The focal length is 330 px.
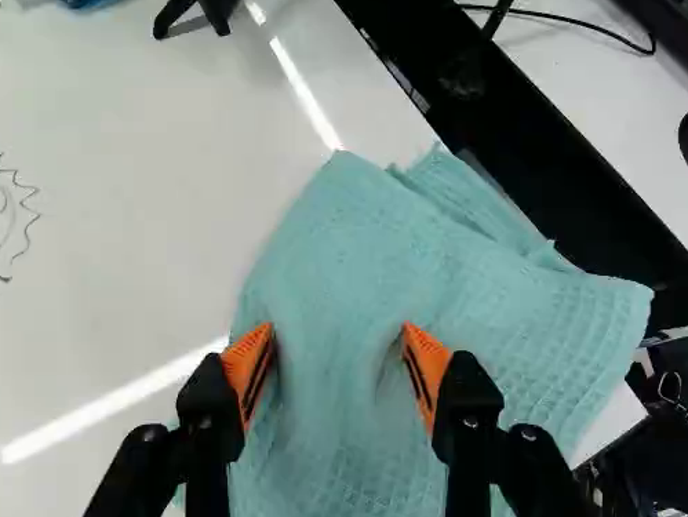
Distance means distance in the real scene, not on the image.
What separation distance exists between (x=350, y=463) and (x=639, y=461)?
87.1cm

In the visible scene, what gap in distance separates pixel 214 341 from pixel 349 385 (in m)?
0.09

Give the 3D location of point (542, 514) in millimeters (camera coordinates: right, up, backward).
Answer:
(58, -75, -92)

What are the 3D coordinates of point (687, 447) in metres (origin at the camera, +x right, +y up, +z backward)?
(0.703, -0.386, -0.649)

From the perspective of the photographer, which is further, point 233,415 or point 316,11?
point 316,11

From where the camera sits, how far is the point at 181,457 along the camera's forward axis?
108mm

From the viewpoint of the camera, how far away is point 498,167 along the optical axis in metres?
0.30

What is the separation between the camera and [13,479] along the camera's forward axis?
0.17 meters

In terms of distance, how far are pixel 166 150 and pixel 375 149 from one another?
15.9cm

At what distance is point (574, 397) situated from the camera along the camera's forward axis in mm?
181

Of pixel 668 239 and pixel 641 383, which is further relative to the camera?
pixel 641 383

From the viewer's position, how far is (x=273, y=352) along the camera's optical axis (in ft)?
0.63

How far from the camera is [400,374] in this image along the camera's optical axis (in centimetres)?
18.8

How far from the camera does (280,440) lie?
0.18 metres

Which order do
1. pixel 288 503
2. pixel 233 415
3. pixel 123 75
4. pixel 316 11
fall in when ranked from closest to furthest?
pixel 233 415
pixel 288 503
pixel 123 75
pixel 316 11

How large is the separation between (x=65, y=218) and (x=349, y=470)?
25.6 centimetres

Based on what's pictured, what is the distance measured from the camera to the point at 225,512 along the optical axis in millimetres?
88
